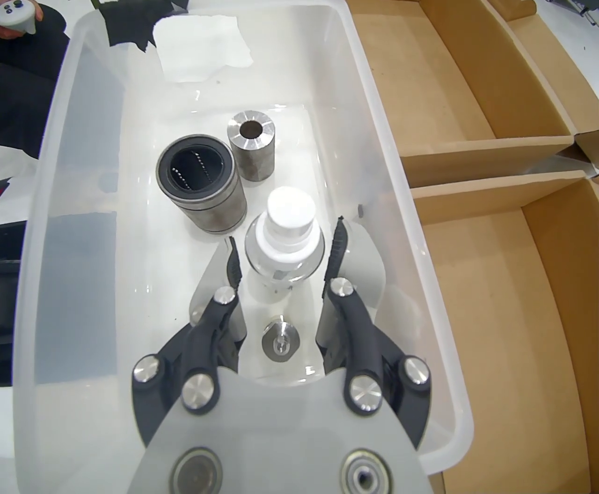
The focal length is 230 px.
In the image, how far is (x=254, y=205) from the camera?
21.2cm

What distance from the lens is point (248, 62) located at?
19.5 centimetres

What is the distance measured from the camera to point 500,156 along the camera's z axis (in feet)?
0.588

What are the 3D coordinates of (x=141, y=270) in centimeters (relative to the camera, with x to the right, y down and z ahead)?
(-13.0, 2.9, 18.9)

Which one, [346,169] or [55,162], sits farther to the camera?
[346,169]

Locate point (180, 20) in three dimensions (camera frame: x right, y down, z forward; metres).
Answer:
(-0.083, -0.161, 0.156)

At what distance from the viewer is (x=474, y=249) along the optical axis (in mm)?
209

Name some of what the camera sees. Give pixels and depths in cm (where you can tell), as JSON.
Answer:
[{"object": "ribbed bearing", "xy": [201, 183]}, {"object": "steel bushing", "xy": [252, 145], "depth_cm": 17.2}, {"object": "clear bin", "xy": [387, 153]}]

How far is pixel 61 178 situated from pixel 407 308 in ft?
0.660

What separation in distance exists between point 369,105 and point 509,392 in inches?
10.48

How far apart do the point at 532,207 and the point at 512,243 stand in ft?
0.149

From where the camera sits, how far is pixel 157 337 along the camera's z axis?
17.6cm

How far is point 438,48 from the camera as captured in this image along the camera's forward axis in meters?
0.284

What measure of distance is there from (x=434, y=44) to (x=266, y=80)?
260 millimetres

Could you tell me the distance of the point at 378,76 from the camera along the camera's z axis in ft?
0.859

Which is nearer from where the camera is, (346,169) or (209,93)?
(346,169)

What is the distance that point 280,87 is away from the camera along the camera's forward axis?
0.224 meters

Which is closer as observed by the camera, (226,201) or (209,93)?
(226,201)
